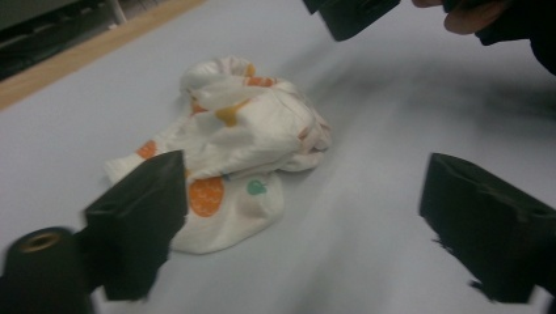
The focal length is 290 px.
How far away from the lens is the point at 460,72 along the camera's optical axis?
29.5 centimetres

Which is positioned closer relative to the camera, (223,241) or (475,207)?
(475,207)

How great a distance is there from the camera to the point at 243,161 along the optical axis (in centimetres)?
17.9

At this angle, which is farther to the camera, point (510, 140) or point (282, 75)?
point (282, 75)

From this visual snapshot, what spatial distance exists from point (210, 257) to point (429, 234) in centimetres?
14.0

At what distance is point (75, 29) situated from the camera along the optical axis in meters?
1.604

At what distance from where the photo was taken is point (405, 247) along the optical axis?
0.581 ft

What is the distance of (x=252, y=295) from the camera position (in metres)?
0.161

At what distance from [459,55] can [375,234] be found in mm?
255

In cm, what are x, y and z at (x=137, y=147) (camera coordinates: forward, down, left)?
(23.8, -0.9, 11.9)

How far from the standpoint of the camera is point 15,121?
0.264 m

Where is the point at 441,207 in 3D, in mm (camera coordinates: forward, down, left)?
(82, 15, -47)

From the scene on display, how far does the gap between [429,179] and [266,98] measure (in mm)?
121

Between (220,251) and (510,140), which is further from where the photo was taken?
(510,140)

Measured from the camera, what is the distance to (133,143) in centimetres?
24.2

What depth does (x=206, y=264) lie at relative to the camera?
0.566ft

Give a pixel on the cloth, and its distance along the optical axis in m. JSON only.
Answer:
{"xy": [243, 143], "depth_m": 0.178}

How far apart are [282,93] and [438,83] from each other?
7.35 inches
